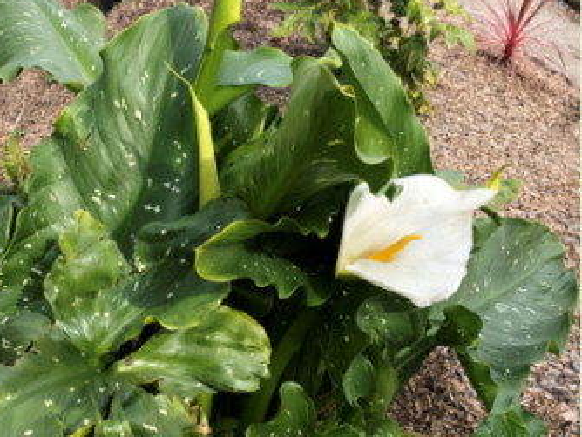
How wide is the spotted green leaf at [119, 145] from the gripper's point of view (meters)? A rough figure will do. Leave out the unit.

0.2

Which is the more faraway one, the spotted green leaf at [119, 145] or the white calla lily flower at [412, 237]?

spotted green leaf

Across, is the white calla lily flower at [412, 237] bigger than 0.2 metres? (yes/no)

No

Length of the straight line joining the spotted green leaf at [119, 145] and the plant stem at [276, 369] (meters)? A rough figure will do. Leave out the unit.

0.3

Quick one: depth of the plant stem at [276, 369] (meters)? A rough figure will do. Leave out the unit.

1.4

